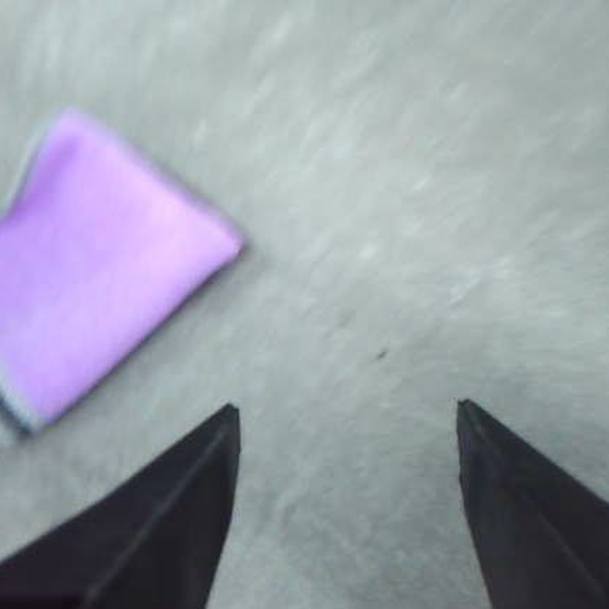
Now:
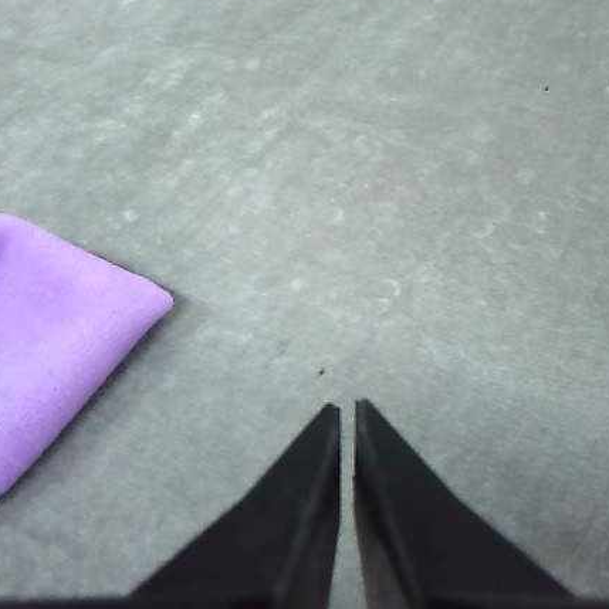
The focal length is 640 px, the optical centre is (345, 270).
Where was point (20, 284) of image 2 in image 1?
[84, 200]
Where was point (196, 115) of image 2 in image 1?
[281, 30]
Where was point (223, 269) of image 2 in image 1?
[292, 218]
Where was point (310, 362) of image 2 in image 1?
[371, 342]
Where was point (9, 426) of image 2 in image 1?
[62, 350]
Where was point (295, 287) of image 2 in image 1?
[366, 255]
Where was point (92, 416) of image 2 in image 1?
[146, 353]
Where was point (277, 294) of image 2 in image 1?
[346, 259]
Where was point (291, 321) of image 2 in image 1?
[357, 292]
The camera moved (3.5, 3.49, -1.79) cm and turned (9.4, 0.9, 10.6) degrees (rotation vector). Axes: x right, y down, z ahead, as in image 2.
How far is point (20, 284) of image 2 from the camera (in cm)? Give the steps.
In image 1: (84, 200)
Lens distortion: small
Corrected for the turn = (84, 200) rotated by (-9.4, -0.9, -10.6) degrees = (73, 355)
Disparity in y = 355 - 284 = 71 px
Pixels from centre = 355 - 270 = 85 px
Depth = (focal length · move down - pixels from centre · move ahead) / disparity = (640 · 3.49 - 85 · (-1.79)) / 71 = (2233.6 - (-152.15)) / 71 = 2385.75 / 71 = 33.6 cm
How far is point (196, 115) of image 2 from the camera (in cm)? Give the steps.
In image 1: (281, 30)
Lens distortion: small
Corrected for the turn = (281, 30) rotated by (-9.4, -0.9, -10.6) degrees = (242, 159)
Disparity in x = 242 - 196 = 46 px
Pixels from centre = 242 - 345 = -103 px
Depth = (focal length · move right - pixels from centre · move ahead) / disparity = (640 · 3.5 - (-103) · (-1.79)) / 46 = (2240 - 184.37) / 46 = 2055.63 / 46 = 44.7 cm
